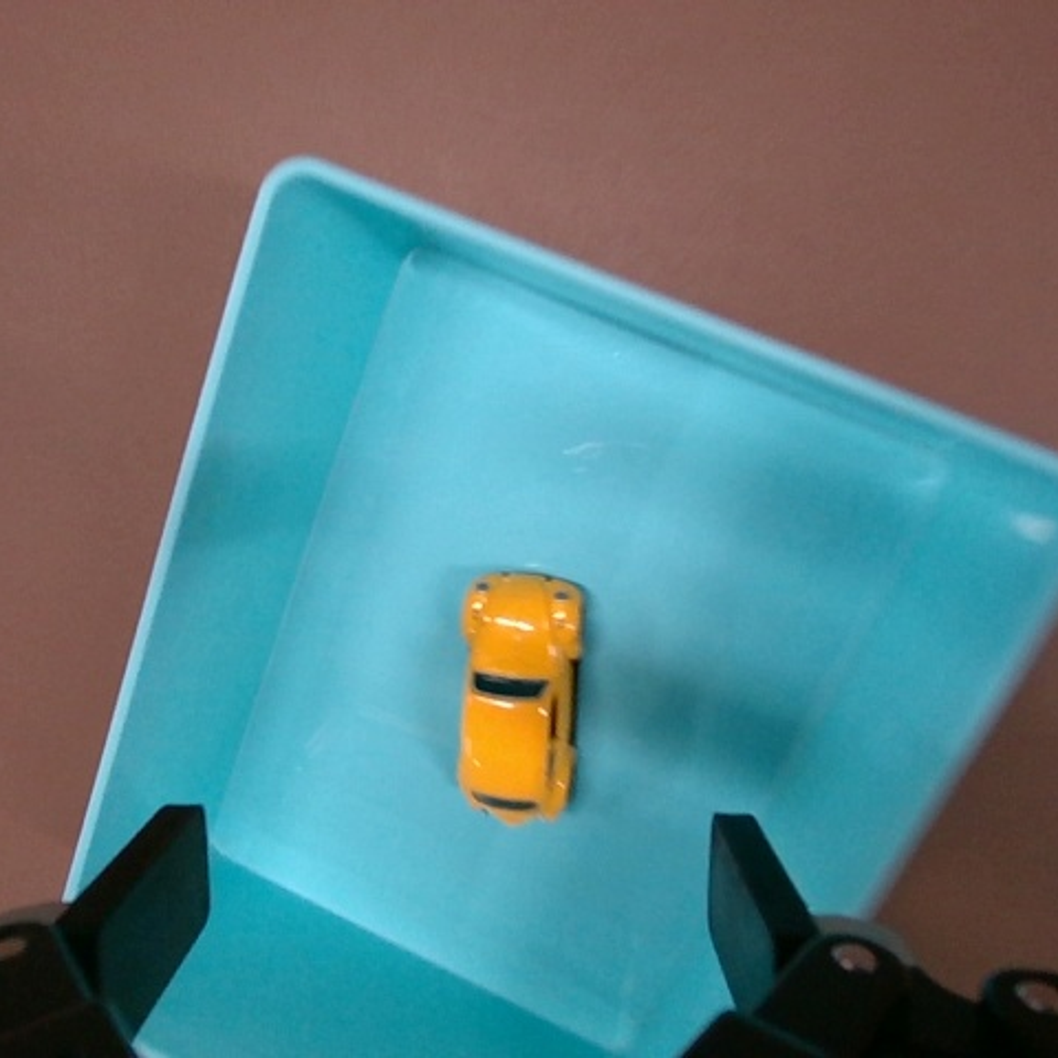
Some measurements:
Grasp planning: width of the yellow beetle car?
4.4 cm

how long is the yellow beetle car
9.9 cm

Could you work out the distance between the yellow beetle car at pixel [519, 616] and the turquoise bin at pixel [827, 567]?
12.0 cm

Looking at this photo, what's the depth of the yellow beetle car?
32.6 cm

